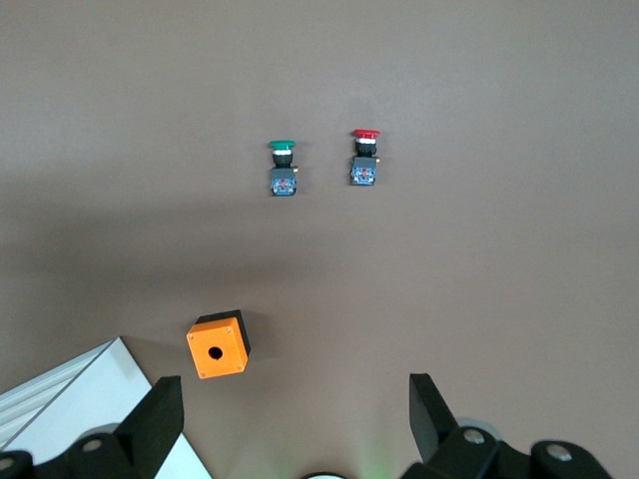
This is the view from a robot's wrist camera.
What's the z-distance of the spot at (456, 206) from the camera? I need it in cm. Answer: Roughly 59.6 cm.
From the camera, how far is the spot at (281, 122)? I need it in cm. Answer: The spot at (281, 122) sits about 56.7 cm away.
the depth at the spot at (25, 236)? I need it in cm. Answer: It's roughly 60.8 cm from the lens.
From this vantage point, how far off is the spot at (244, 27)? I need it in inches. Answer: Roughly 21.1 in.
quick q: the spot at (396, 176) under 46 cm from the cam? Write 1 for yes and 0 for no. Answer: 0
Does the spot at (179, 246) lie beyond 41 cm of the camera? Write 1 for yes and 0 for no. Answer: 1
